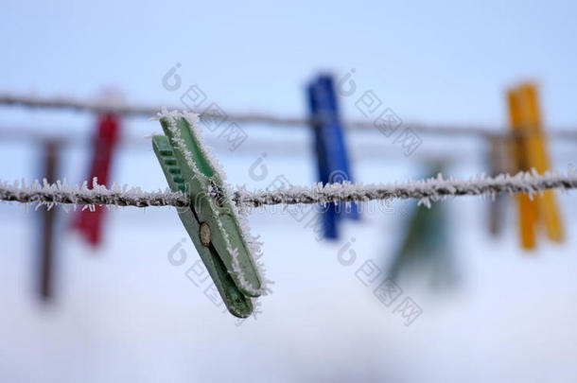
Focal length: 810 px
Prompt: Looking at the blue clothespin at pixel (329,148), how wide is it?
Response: 1.3 centimetres

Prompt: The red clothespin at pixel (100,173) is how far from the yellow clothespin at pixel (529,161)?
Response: 22.2 centimetres

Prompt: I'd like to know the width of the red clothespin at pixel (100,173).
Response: 1.0 centimetres

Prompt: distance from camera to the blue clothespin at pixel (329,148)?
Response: 38.1 centimetres

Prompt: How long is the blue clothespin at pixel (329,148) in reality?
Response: 7.7 centimetres

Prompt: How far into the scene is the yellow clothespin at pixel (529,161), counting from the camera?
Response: 42.6 centimetres

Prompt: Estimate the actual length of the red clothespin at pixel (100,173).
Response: 6.7 centimetres

